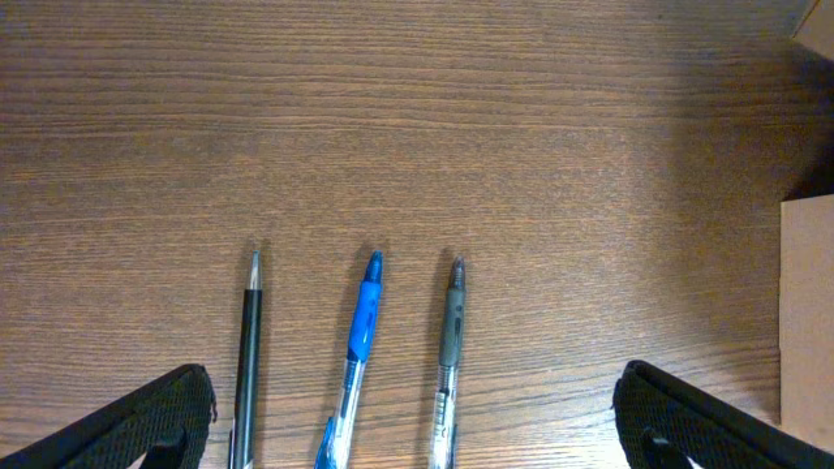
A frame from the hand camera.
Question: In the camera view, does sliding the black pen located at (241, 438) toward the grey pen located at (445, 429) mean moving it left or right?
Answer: right

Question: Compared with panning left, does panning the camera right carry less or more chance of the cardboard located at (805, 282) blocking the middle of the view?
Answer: more

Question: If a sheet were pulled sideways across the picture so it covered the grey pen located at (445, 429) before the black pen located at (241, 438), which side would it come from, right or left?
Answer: right

